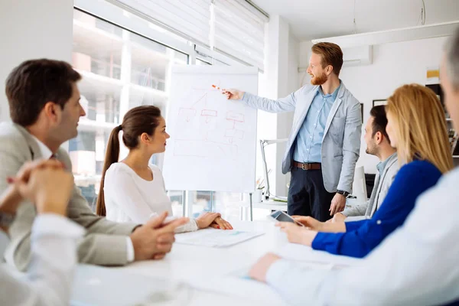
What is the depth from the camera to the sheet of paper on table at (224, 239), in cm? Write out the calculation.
Opposite edges: (176, 235), (253, 238)
Physical size across the view: about 30.1 cm
Size in pixels = sqrt((253 - 176)^2 + (238 - 235)^2) = 77 px
Focal length: about 400 px
Distance = focal length * physical size / size in pixels = 400 * 30.1 / 77 = 156.4 cm
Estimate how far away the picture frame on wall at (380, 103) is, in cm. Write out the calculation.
Opposite edges: (372, 103), (387, 101)
Physical size across the view: about 21.2 cm
Size in pixels = sqrt((387 - 372)^2 + (103 - 101)^2) = 15 px
Distance = focal length * physical size / size in pixels = 400 * 21.2 / 15 = 565.3 cm
